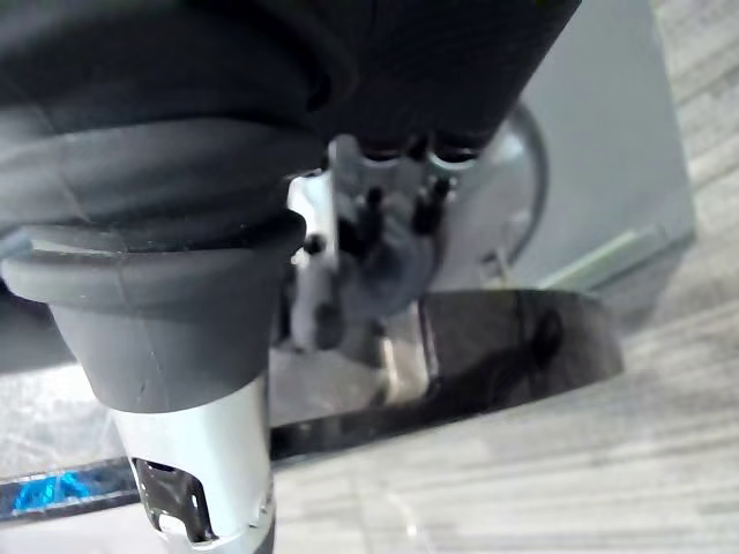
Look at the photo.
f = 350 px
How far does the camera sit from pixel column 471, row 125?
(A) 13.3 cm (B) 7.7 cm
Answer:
(B) 7.7 cm
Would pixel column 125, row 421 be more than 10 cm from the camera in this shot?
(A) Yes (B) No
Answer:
(B) No
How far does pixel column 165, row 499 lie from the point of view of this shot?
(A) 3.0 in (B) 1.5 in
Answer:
(A) 3.0 in
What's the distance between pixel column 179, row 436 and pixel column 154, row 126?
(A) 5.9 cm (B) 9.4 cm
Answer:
(A) 5.9 cm
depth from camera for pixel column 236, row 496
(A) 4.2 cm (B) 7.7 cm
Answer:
(B) 7.7 cm
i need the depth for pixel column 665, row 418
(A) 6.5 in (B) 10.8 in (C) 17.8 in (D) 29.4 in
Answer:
(C) 17.8 in
